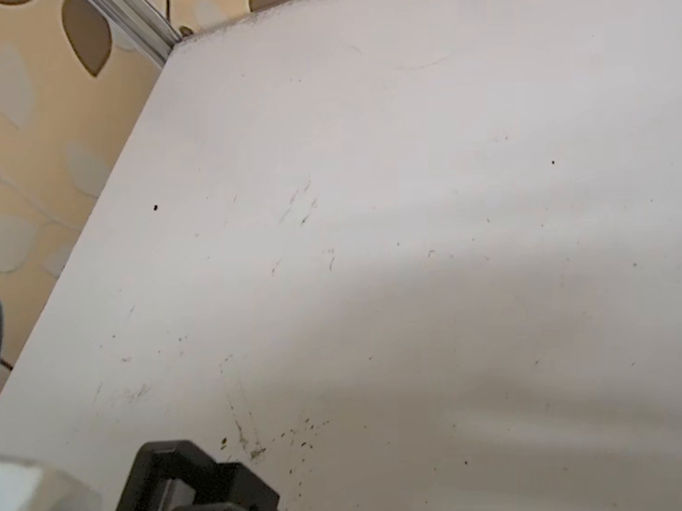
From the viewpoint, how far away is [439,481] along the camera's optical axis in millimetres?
305

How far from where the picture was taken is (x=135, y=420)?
48.3 centimetres

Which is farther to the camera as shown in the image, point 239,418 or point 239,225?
point 239,225

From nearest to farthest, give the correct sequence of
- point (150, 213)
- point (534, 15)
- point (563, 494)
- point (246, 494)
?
point (246, 494) → point (563, 494) → point (534, 15) → point (150, 213)

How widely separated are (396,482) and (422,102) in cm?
26.8

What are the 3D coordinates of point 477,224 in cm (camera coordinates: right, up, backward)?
(8.8, 1.8, -37.6)

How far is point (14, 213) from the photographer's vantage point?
721 mm

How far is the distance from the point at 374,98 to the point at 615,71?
198 millimetres

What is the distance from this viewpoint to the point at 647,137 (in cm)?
33.0

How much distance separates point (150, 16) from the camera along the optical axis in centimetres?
82.3

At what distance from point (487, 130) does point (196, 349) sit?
260 millimetres

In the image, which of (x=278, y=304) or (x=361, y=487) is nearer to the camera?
(x=361, y=487)

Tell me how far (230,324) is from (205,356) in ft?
0.09

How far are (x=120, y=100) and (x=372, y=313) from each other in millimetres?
551

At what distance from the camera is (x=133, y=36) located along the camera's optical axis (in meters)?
0.83

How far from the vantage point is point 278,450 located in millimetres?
383

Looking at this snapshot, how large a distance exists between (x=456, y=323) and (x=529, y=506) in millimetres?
109

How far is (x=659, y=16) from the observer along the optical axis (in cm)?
37.0

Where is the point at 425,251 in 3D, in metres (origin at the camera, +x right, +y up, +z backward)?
(0.058, 0.002, -0.390)

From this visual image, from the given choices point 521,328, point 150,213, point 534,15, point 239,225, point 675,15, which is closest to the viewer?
point 521,328

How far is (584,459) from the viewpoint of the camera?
26.5 cm

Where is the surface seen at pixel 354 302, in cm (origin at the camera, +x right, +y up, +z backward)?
(1.3, -3.0, -40.6)

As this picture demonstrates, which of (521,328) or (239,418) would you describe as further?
(239,418)
